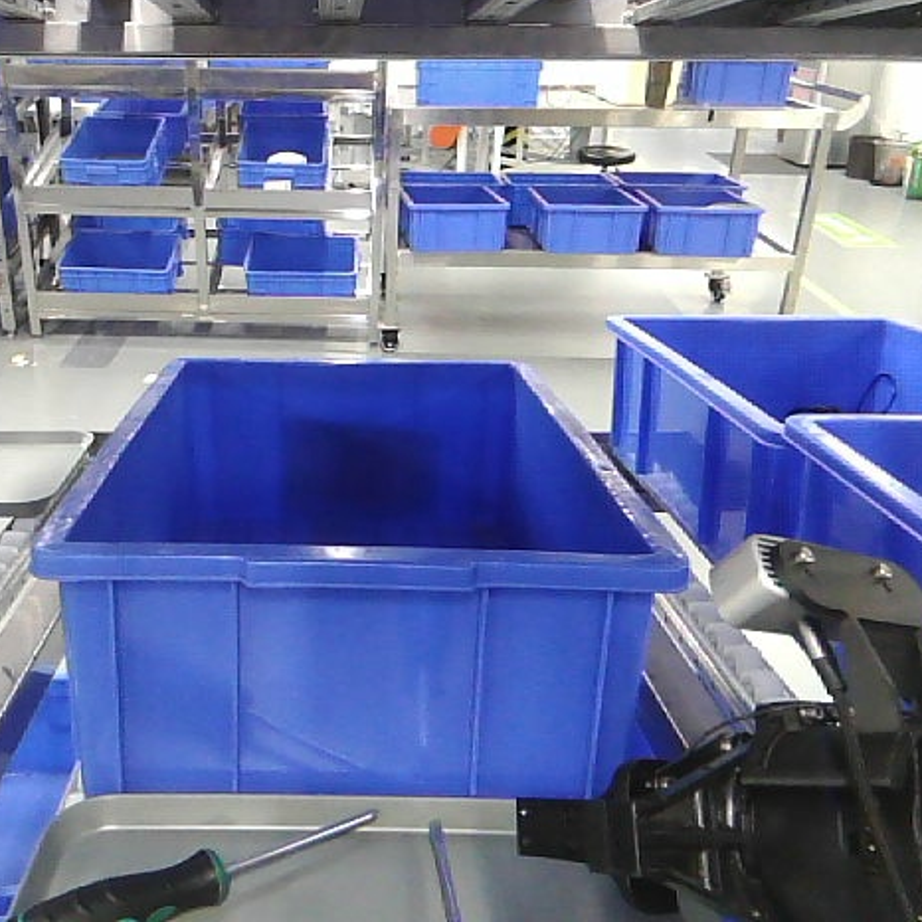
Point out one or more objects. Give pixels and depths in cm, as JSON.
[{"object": "large blue bin", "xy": [283, 576], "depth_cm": 50.9}]
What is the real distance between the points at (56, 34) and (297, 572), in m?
0.757
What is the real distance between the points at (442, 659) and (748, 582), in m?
0.267
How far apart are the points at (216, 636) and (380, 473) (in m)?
0.461
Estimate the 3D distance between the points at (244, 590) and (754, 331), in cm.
89.6
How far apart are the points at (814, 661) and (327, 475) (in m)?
0.696
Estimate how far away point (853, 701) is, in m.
0.293
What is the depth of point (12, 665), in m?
0.698
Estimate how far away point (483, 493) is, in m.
0.979
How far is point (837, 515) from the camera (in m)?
0.683
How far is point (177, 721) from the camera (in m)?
0.561
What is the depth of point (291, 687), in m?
0.555
